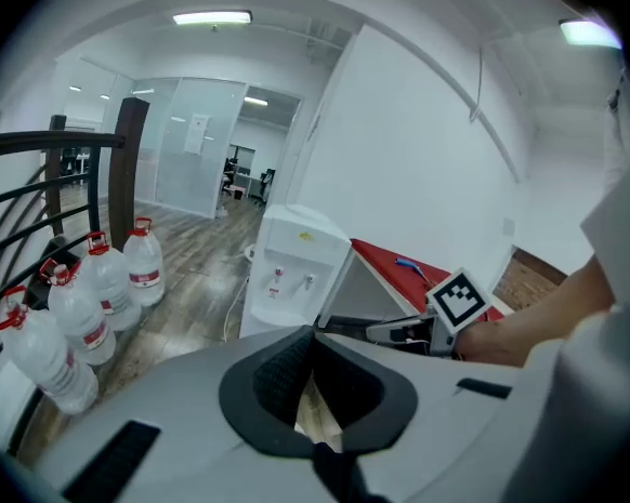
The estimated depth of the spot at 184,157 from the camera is 2.04 m.
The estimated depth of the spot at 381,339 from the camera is 0.23 m.
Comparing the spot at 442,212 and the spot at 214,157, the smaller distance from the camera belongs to the spot at 442,212.
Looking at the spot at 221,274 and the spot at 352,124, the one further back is the spot at 221,274.
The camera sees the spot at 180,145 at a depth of 1.95 m.
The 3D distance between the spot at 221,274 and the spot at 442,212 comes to 1.86 m.
